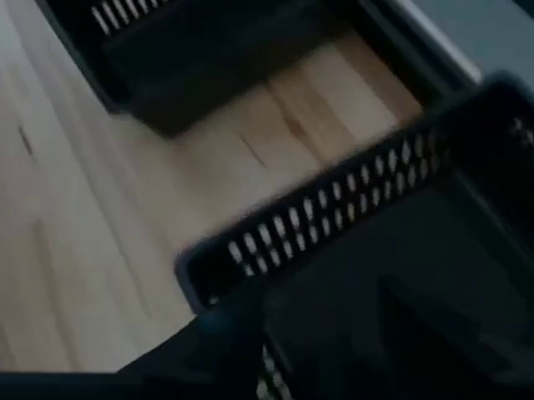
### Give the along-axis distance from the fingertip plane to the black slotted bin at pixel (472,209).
About 9.2 centimetres

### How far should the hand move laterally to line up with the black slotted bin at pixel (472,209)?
Right 8.4 centimetres

